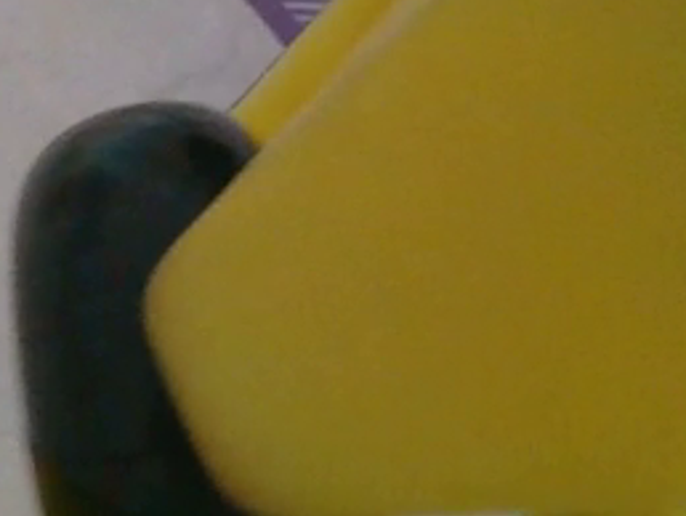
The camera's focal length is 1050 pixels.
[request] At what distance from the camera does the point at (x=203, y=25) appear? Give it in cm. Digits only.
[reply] 62.4
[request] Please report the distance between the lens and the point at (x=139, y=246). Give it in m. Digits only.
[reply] 0.070
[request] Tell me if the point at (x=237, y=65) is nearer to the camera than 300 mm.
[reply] no
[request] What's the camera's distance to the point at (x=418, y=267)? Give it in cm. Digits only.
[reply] 4.9
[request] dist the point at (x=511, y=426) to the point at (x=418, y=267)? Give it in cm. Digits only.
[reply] 0.8
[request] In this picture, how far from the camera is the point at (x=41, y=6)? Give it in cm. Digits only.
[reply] 51.6
